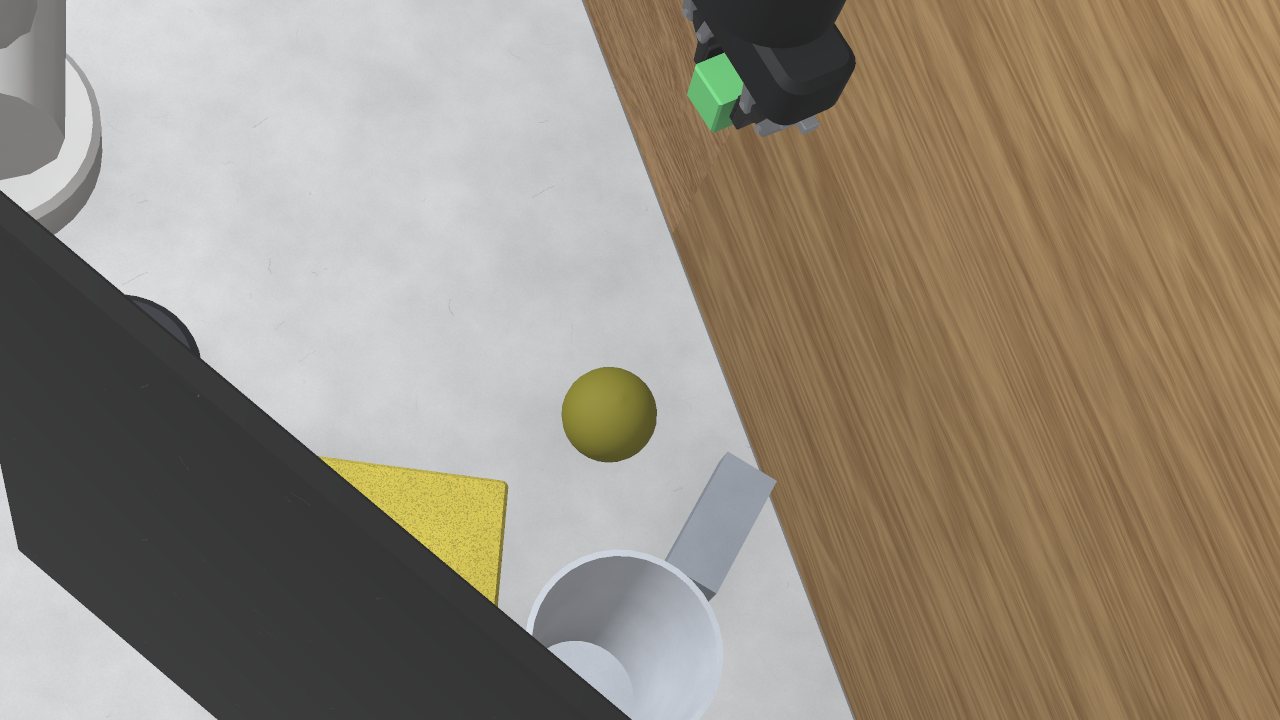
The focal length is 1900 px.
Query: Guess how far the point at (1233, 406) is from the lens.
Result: 119.4 centimeters.
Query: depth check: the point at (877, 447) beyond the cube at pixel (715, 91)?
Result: Yes.
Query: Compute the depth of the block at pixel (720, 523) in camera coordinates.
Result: 97.5 centimeters.
